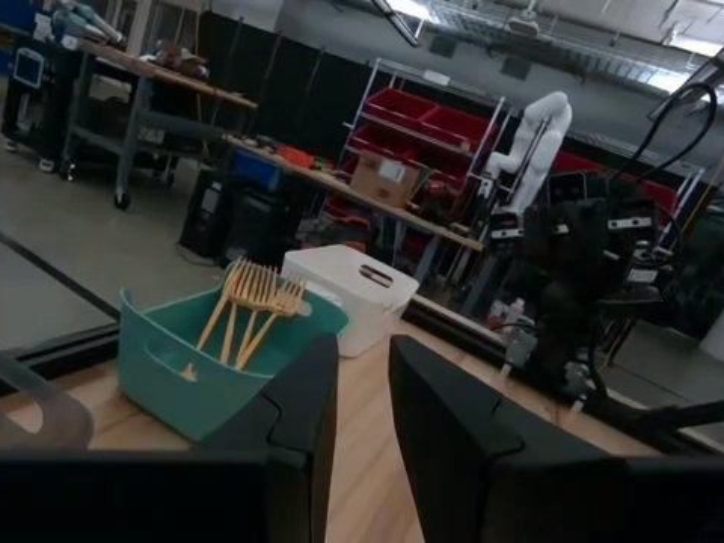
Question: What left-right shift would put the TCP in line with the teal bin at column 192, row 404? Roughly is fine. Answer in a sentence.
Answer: In the left-right direction, the teal bin at column 192, row 404 is displaced from the claw by 10 cm left.

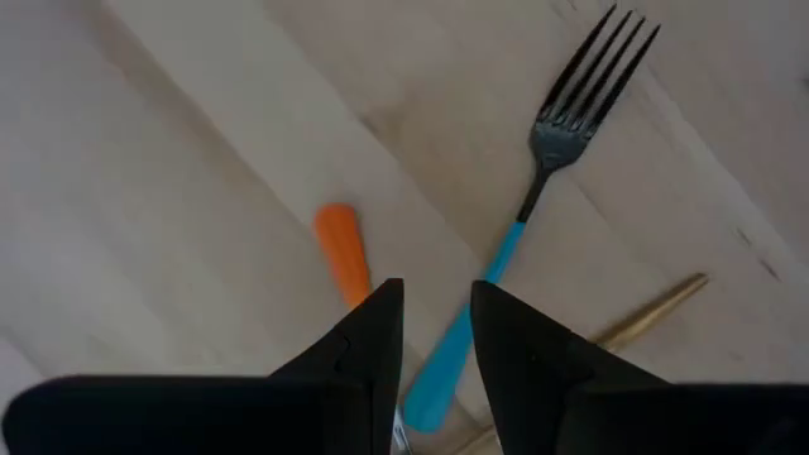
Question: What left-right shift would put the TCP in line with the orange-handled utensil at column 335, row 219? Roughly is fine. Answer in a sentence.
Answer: In the left-right direction, the orange-handled utensil at column 335, row 219 is displaced from the claw by 4 cm left.

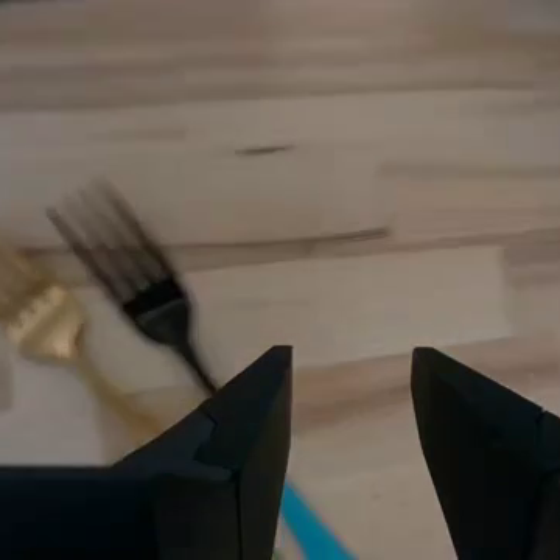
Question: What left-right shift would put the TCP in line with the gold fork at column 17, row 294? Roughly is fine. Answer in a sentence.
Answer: In the left-right direction, the gold fork at column 17, row 294 is displaced from the claw by 12 cm left.

